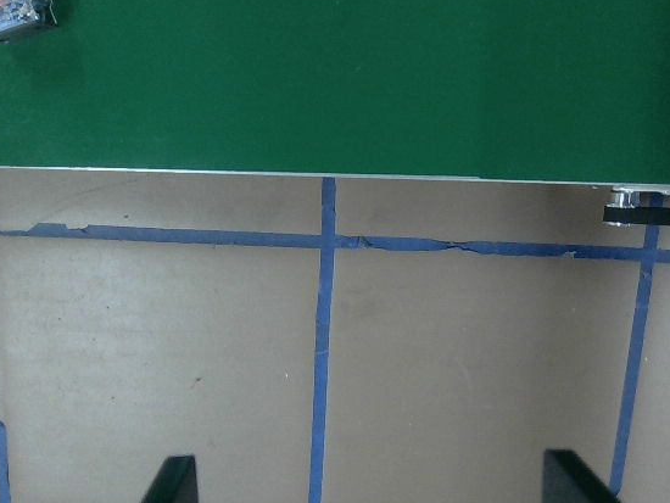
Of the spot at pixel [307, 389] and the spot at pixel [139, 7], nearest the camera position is the spot at pixel [139, 7].
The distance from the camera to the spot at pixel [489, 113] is 0.329 m.
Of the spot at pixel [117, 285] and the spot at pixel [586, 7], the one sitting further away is the spot at pixel [117, 285].
